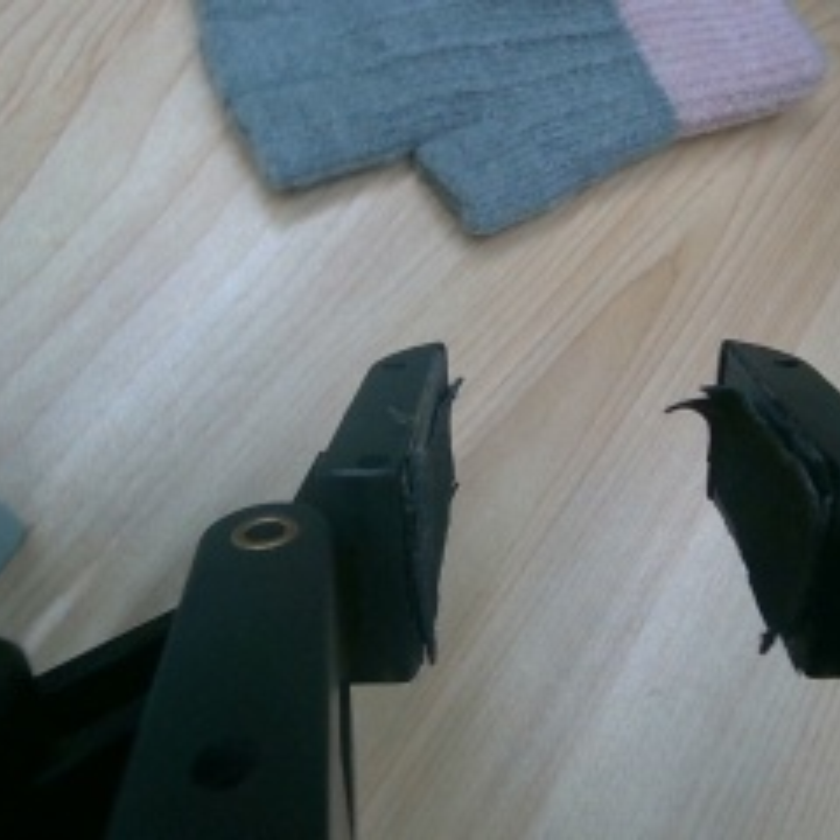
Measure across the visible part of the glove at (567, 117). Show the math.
True size ≈ 14.1 cm
Edges: (232, 117), (757, 117)
Apparent size = 757 − 232 = 525 px
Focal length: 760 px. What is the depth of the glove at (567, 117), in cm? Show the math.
Depth = focal length × true size / apparent size = 760 × 14.1 / 525 = 20.4 cm
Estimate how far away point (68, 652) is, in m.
0.14
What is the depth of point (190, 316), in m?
0.16
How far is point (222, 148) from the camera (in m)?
0.18
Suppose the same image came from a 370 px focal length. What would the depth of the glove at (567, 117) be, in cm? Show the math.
Depth = focal length × true size / apparent size = 370 × 14.1 / 525 = 9.9 cm
